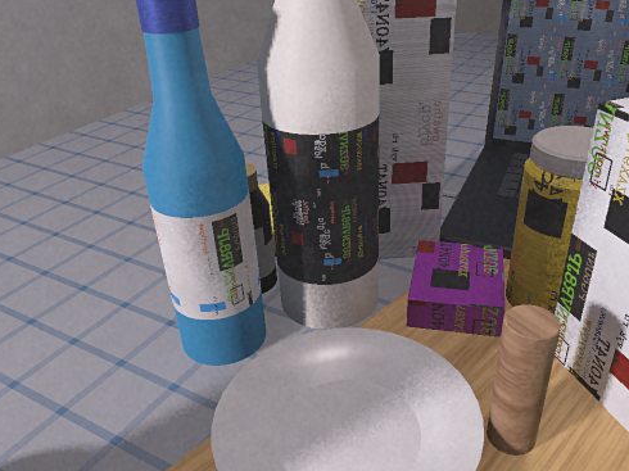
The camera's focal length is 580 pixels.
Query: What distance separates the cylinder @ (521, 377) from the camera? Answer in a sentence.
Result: The cylinder @ (521, 377) is at a depth of 29.1 cm.
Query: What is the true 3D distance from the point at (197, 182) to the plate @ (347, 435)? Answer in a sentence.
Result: The direct distance between the point at (197, 182) and the plate @ (347, 435) works out to 16.8 cm.
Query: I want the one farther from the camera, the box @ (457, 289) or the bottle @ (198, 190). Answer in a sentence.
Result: Of the box @ (457, 289) and the bottle @ (198, 190), the one farther from the camera is the box.
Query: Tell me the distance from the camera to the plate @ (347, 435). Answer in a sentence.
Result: The range from the camera to the plate @ (347, 435) is 33.5 cm.
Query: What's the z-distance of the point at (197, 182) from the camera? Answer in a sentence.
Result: Relative to the camera, the point at (197, 182) sits at a depth of 32.9 cm.
